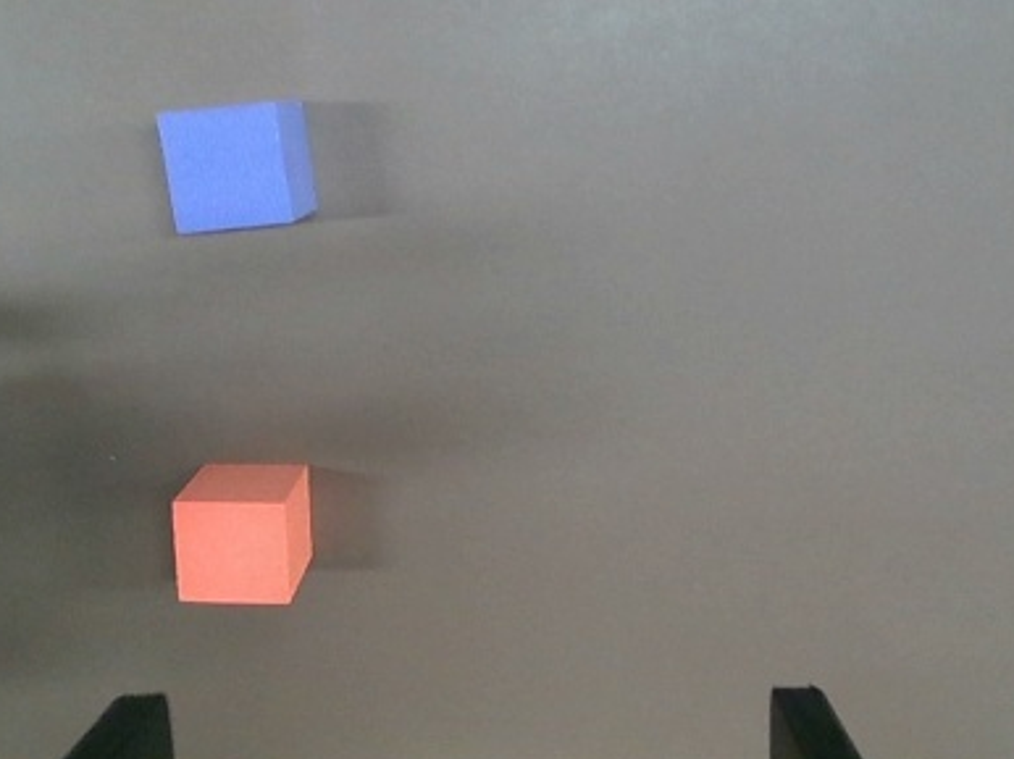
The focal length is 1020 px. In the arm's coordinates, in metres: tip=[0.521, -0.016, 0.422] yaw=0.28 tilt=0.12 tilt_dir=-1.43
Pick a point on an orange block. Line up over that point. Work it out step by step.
Orange block: at (245, 531)
Where the gripper would land: (525, 272)
Error right in the image: about -0.152 m
Error up in the image: about -0.131 m
Image right, in the arm's axes = (cos(yaw), sin(yaw)) = (cos(0.28), sin(0.28)) = (0.961, 0.276)
Image up, in the arm's axes = (-sin(yaw), cos(yaw)) = (-0.276, 0.961)
Move = error right * image right + error up * image up = -0.152 * (0.961, 0.276) + (-0.131) * (-0.276, 0.961) = (-0.110, -0.168) m
New position = tip + move = (0.521, -0.016) + (-0.110, -0.168) = (0.411, -0.184) m
Distance to move = sqrt((-0.110)^2 + (-0.168)^2) = 0.201 m
Lined up to begin with (within 0.02 m)? 0.201 >= 0.02, so no
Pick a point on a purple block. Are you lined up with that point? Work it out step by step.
Purple block: at (235, 166)
Where the gripper would land: (525, 272)
Error right in the image: about -0.142 m
Error up in the image: about 0.065 m
Image right, in the arm's axes = (cos(yaw), sin(yaw)) = (cos(0.28), sin(0.28)) = (0.961, 0.276)
Image up, in the arm's axes = (-sin(yaw), cos(yaw)) = (-0.276, 0.961)
Move = error right * image right + error up * image up = -0.142 * (0.961, 0.276) + 0.065 * (-0.276, 0.961) = (-0.154, 0.023) m
New position = tip + move = (0.521, -0.016) + (-0.154, 0.023) = (0.367, 0.007) m
Distance to move = sqrt((-0.154)^2 + 0.023^2) = 0.156 m
Lined up (within 0.02 m)? 0.156 >= 0.02, so no
